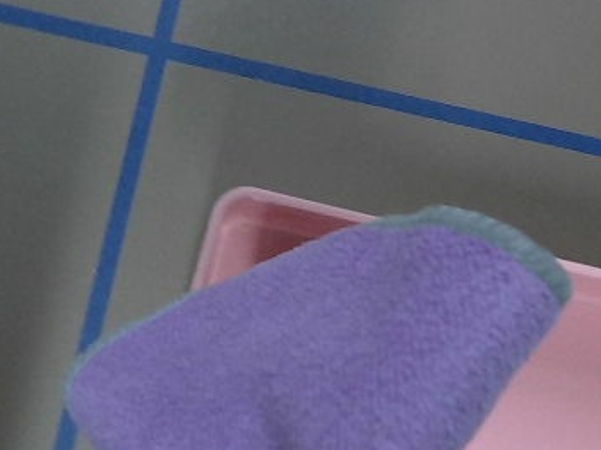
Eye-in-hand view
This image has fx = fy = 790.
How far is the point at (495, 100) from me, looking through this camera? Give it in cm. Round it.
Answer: The camera is 45 cm from the point at (495, 100).
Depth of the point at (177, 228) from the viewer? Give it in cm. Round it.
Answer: About 42 cm.
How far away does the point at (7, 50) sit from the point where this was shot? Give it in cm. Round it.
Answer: 41 cm.
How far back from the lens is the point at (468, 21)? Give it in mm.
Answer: Estimated at 447 mm.
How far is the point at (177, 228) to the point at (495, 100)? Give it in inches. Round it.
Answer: Around 8 in, point to point.
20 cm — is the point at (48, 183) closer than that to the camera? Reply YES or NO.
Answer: NO
